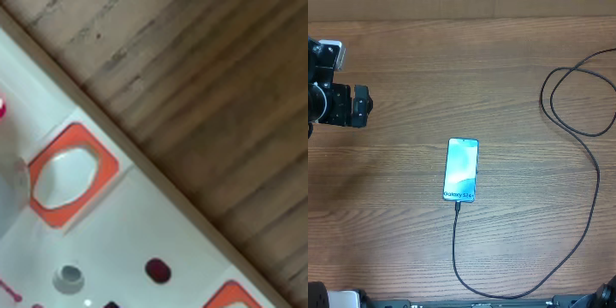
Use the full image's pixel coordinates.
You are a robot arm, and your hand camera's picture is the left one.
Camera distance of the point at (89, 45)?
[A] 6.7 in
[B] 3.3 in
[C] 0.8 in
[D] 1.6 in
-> [A]
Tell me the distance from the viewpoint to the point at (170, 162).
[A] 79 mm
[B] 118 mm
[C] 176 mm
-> [C]
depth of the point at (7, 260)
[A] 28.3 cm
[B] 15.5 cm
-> [B]
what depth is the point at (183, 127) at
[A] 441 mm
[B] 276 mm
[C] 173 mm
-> [C]
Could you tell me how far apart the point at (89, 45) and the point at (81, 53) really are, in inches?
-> 0.1 in
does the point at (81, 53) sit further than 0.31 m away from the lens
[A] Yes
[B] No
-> [B]
